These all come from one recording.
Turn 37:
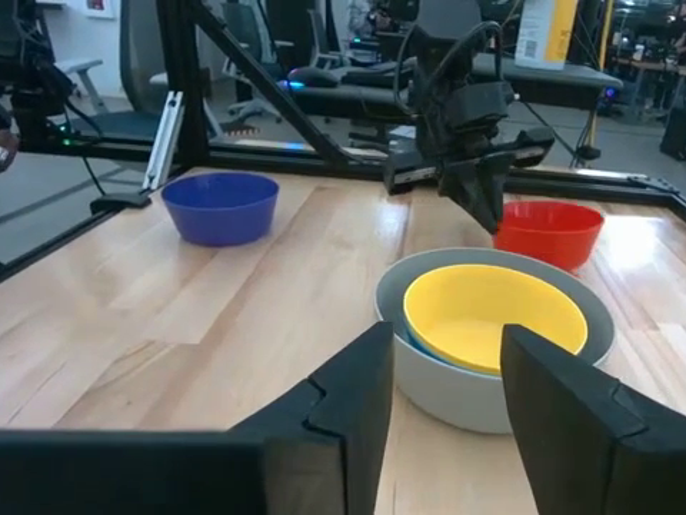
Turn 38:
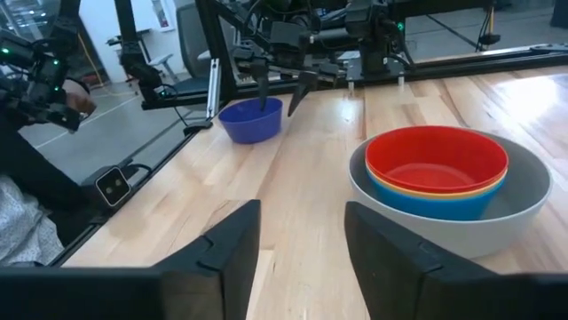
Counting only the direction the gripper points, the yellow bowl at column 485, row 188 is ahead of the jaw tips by 103 millimeters.
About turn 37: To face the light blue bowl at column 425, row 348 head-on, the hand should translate 4 millimeters to the left and 87 millimeters down.
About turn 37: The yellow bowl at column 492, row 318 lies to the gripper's right.
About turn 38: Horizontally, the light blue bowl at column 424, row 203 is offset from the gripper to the right.
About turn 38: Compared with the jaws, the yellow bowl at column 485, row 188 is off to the right.
